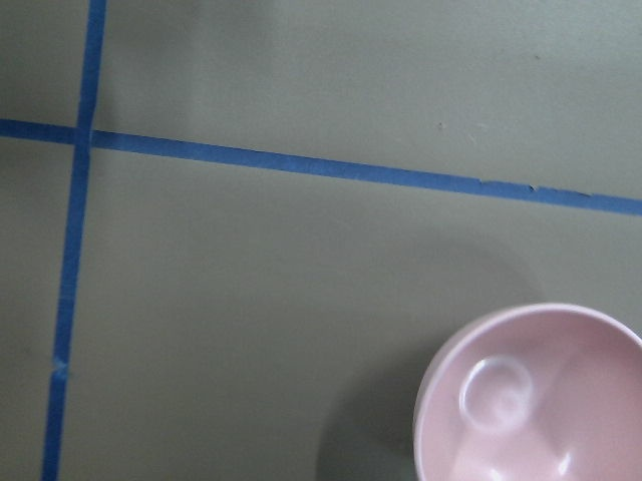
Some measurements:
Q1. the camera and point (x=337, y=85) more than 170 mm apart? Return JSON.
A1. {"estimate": true}

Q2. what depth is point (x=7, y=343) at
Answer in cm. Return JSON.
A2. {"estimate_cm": 27.2}

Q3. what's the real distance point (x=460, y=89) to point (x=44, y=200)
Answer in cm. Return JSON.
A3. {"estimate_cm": 25.3}

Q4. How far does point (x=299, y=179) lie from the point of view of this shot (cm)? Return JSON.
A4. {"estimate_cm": 27.7}

